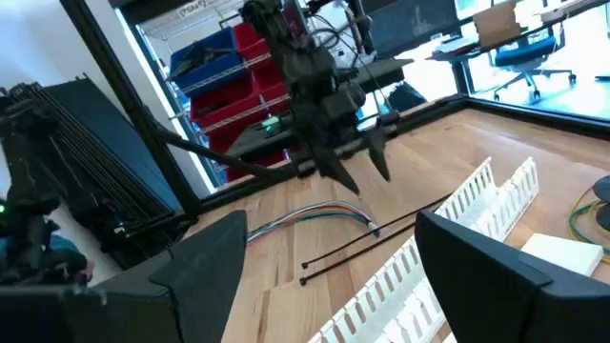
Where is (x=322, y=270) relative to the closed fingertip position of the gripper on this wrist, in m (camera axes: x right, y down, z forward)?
(0.011, 0.106, 0.286)

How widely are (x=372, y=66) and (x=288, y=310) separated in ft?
3.48

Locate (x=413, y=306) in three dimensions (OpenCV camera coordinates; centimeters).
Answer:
(9.0, 11.2, 25.8)

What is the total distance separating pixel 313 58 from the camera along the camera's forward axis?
0.46 m

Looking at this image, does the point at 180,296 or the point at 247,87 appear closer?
the point at 180,296

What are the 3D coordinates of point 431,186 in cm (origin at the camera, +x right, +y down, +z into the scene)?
(19.2, 2.0, 47.1)

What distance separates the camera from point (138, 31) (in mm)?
2849

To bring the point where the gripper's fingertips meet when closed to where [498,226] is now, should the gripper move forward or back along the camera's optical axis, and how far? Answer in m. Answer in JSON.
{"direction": "forward", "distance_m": 0.214}

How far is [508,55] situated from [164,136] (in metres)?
3.19

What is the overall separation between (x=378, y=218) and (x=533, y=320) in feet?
1.31

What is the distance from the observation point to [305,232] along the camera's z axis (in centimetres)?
49.7

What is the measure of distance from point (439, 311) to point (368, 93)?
92.3 centimetres

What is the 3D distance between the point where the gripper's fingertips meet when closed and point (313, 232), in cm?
38.6

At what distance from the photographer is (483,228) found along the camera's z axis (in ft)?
1.00

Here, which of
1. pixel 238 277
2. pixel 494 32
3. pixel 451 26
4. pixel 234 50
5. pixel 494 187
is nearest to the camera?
pixel 238 277

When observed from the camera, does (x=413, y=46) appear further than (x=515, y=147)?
Yes

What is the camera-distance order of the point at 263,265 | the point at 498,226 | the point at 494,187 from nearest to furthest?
the point at 498,226
the point at 494,187
the point at 263,265

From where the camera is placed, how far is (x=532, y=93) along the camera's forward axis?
2.79m

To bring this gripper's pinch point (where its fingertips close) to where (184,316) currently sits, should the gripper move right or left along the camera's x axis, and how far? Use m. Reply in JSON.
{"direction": "left", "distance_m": 0.035}

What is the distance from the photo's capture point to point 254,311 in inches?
14.81

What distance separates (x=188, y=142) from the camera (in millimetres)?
768

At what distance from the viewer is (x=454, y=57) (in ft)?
7.13

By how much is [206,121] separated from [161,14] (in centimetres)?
112.8

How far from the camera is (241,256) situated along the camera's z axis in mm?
98

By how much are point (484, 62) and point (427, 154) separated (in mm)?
3101

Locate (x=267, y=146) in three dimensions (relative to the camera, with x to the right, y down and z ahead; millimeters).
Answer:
(-144, -100, 1161)

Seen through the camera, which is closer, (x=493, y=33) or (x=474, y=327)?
(x=474, y=327)
